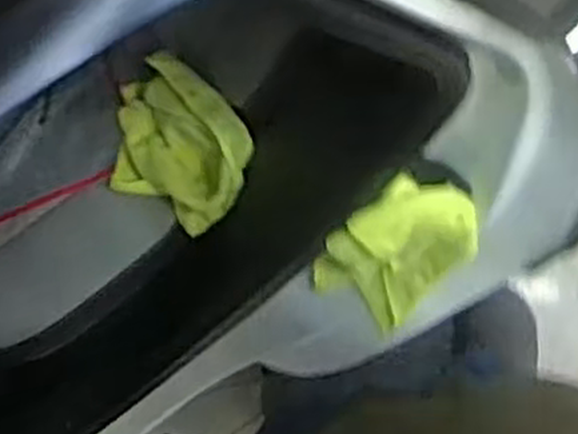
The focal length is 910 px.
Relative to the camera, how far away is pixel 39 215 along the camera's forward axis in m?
1.21

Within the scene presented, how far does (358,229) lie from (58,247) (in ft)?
1.61

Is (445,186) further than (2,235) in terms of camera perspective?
No

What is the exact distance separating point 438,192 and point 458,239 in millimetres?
69

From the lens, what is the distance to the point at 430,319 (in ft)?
3.53

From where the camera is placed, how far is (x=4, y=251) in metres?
1.20

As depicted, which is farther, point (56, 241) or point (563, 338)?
point (563, 338)

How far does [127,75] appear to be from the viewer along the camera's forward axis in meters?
1.24

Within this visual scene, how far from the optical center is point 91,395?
5.294 ft

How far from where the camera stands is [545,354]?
1.95 metres

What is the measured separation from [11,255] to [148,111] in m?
0.27

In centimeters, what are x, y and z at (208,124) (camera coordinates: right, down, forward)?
(-9.3, -10.7, 105.4)

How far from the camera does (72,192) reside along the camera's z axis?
1.21 metres

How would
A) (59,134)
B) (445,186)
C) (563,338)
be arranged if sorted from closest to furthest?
(445,186)
(59,134)
(563,338)

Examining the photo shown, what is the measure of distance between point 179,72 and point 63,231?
0.936 ft

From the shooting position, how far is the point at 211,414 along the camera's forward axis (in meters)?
2.02

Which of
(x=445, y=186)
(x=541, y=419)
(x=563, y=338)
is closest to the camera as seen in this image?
(x=541, y=419)

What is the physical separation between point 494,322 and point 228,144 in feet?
1.90

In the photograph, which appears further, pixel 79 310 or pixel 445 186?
pixel 79 310

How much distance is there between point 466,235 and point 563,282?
3.523ft

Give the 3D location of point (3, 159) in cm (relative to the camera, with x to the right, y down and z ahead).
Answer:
(-37.8, -7.6, 118.9)

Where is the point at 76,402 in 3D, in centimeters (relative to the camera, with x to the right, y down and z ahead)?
(-37.5, 32.8, 160.5)

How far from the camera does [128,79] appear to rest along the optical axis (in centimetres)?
124.3
